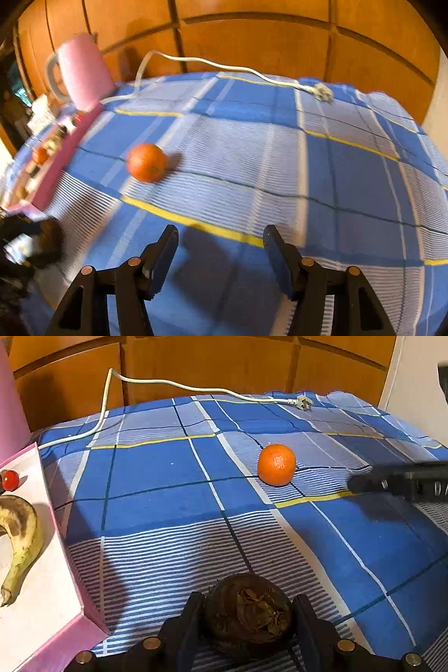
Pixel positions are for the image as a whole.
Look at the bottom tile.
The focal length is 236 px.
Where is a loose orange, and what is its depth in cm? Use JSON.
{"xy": [277, 464], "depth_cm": 19.4}
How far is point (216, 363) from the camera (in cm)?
40.1
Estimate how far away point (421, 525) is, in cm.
19.9
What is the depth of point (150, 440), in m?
0.262
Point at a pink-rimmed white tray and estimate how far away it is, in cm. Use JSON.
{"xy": [58, 607], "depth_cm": 10.1}
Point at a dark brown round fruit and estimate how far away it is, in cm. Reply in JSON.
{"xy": [250, 615], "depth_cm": 9.8}
